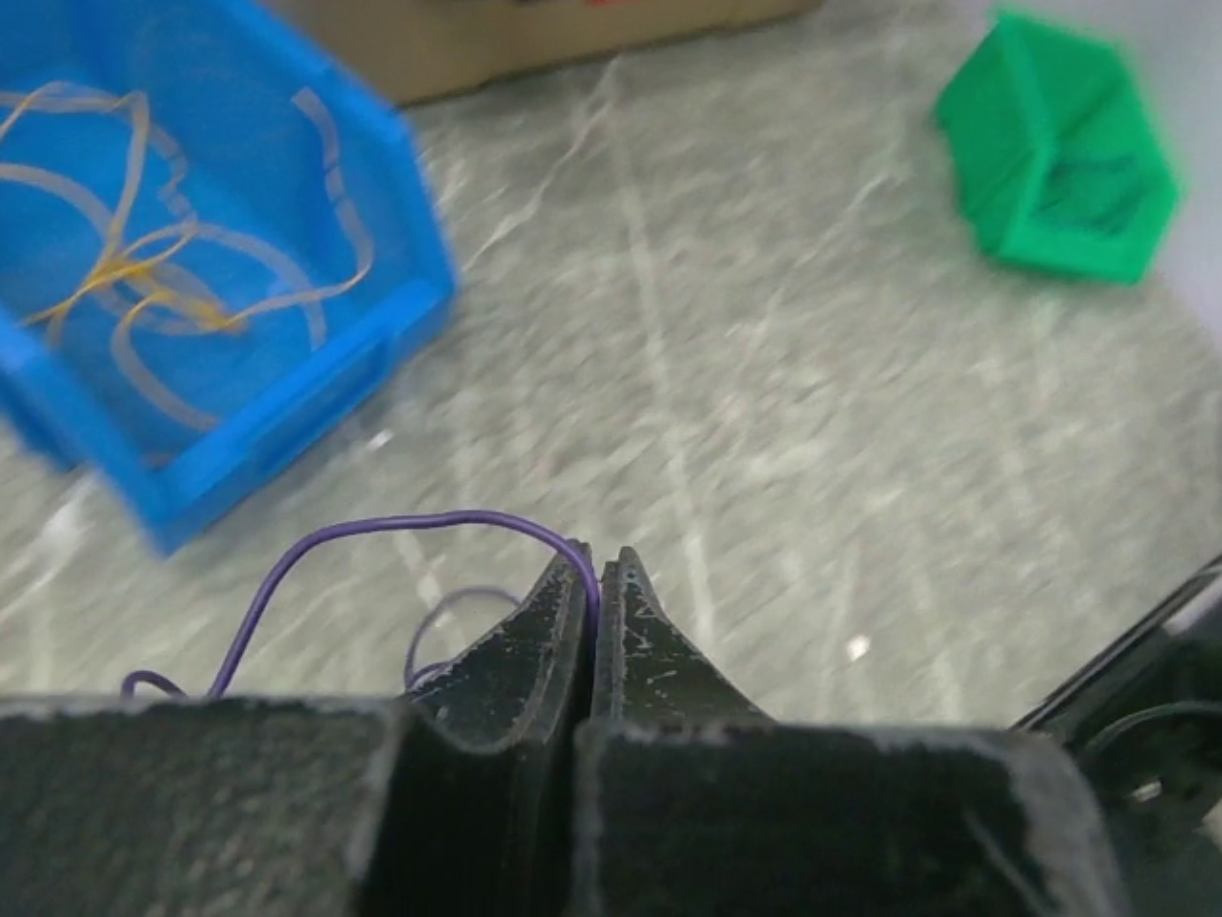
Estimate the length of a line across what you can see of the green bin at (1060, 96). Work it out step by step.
Real size ~ 17.3 cm
Edge pixels: (935, 112), (1178, 193)
Size in the image = sqrt((1178 - 935)**2 + (193 - 112)**2) = 256 px
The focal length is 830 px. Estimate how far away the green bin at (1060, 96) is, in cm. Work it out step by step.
Depth = focal length * real size / size in the image = 830 * 17.3 / 256 = 56.1 cm
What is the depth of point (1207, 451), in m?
0.56
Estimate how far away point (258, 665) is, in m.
0.31
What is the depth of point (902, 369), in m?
0.49
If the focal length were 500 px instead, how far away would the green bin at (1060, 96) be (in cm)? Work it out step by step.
Depth = focal length * real size / size in the image = 500 * 17.3 / 256 = 33.8 cm
